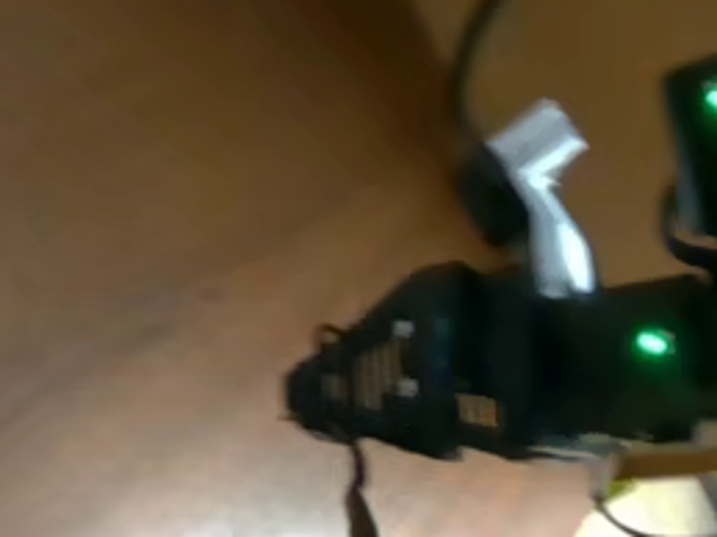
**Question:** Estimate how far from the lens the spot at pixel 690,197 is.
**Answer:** Roughly 0.297 meters.

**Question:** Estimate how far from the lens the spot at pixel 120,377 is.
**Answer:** Roughly 0.532 meters.

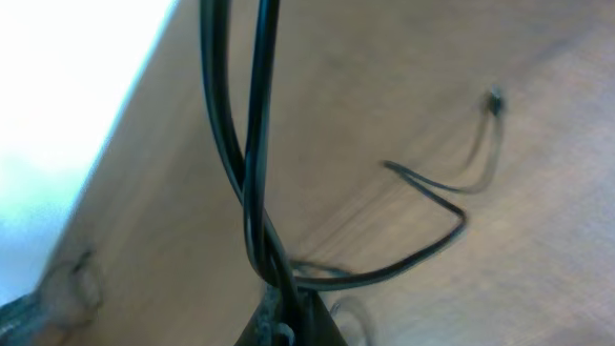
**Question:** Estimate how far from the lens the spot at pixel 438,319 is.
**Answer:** Roughly 0.361 meters.

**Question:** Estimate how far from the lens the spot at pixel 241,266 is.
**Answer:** Roughly 0.480 meters.

